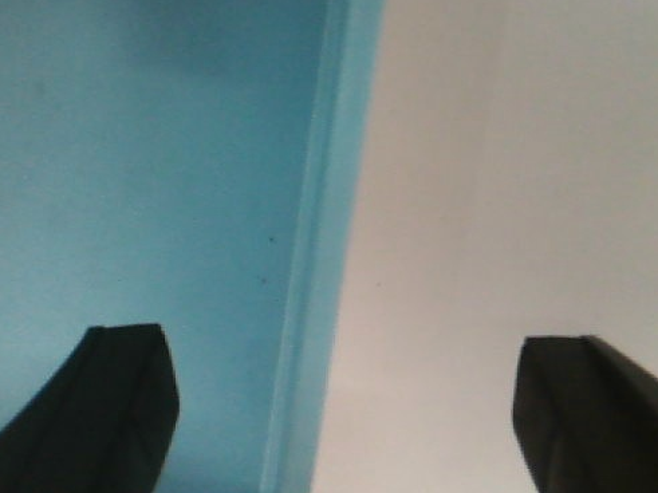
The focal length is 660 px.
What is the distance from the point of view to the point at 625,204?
216 mm

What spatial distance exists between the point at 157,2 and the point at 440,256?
12.5 cm

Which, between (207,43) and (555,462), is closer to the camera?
(555,462)

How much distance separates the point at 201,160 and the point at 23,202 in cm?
5.8

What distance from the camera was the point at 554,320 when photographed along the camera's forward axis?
225 mm

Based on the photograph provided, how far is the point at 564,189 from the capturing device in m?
0.215

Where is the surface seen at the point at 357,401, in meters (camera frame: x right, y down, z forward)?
(0.010, 0.054, 0.233)

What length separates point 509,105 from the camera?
0.690 feet

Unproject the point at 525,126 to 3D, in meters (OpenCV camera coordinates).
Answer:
(0.064, -0.039, 0.212)

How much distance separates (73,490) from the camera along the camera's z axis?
0.078 m

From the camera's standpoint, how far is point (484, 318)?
8.88 inches

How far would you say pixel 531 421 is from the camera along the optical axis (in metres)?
0.107

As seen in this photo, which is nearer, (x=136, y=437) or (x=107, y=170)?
(x=136, y=437)

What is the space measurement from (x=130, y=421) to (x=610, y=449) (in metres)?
0.064

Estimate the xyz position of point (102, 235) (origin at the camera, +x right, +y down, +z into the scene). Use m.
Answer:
(-0.074, -0.004, 0.216)

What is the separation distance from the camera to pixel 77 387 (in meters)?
0.097

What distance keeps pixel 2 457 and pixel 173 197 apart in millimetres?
144

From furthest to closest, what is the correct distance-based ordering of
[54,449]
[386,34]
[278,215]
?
[278,215]
[386,34]
[54,449]

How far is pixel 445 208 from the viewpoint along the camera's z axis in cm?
21.8

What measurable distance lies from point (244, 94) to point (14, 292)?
100 millimetres

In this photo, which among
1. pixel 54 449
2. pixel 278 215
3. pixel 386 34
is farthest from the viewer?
pixel 278 215

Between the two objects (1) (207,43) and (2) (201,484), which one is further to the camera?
(2) (201,484)

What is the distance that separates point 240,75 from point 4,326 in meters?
0.113
